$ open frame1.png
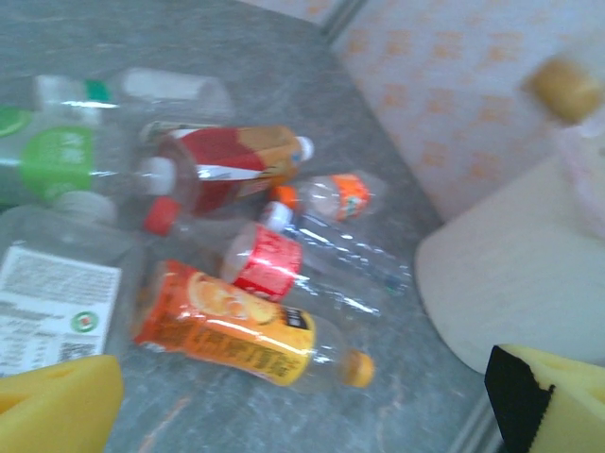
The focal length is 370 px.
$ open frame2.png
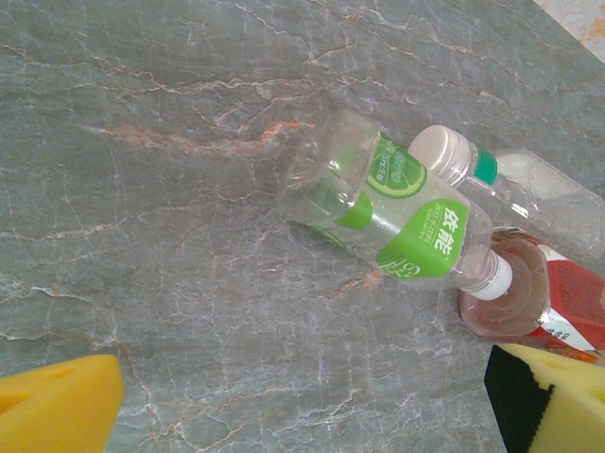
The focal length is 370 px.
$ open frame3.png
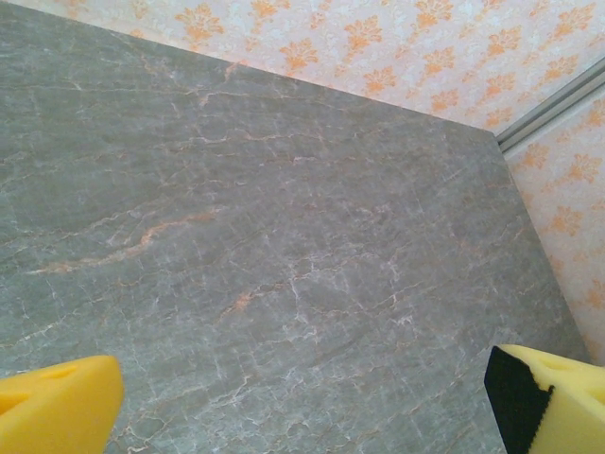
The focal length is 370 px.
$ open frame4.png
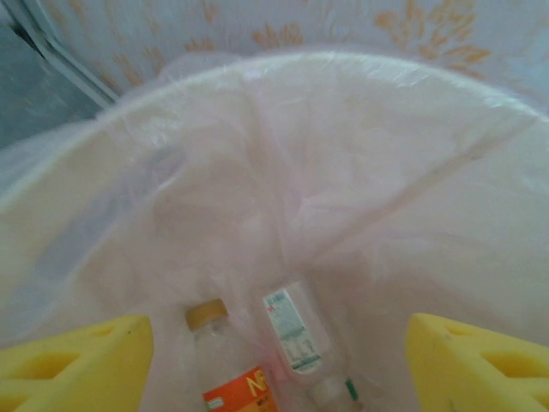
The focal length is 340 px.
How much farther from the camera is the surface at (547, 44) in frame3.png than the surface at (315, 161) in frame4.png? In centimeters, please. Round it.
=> 39
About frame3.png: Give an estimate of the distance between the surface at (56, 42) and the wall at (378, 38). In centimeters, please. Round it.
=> 41
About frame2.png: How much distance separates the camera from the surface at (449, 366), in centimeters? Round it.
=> 27
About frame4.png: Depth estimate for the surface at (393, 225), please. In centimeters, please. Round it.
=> 22
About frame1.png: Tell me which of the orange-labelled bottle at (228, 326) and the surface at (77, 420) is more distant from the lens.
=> orange-labelled bottle at (228, 326)
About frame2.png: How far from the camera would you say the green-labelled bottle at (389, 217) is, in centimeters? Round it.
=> 19
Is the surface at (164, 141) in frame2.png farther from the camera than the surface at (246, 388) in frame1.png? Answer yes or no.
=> no
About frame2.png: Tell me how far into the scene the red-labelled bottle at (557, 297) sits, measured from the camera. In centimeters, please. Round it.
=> 23
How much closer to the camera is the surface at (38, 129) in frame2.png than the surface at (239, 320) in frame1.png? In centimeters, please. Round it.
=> 9
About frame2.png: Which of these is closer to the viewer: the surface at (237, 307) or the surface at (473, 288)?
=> surface at (237, 307)
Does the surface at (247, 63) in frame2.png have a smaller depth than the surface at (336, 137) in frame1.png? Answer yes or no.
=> yes
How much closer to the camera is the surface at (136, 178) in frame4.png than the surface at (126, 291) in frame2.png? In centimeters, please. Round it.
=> 6
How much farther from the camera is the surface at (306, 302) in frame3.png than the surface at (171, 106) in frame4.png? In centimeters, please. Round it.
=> 30
